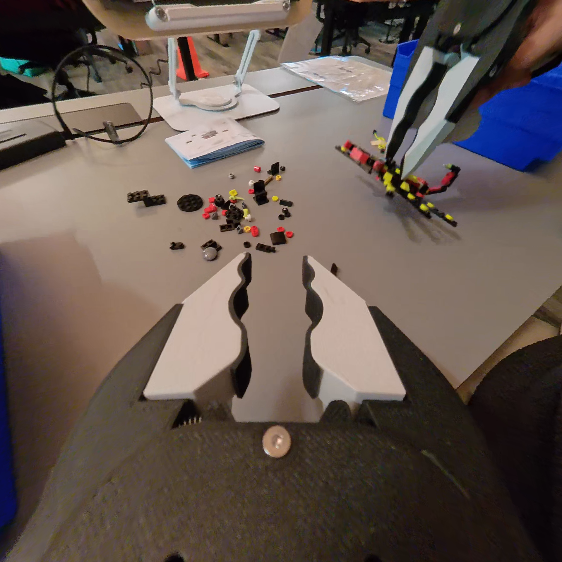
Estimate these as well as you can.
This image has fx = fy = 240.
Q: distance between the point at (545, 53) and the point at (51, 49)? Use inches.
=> roughly 94.4 in
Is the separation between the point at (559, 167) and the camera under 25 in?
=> yes
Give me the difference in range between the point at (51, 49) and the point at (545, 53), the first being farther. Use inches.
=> roughly 49.8 in
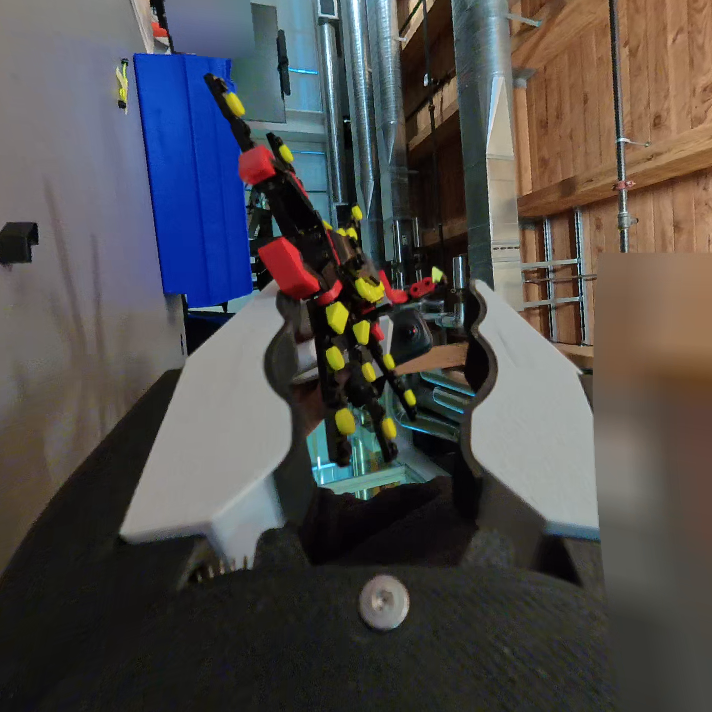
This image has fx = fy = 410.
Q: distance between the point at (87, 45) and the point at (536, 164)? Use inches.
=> roughly 154.0 in
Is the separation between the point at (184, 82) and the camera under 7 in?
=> no
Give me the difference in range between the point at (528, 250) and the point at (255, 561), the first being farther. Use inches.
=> roughly 137.4 in
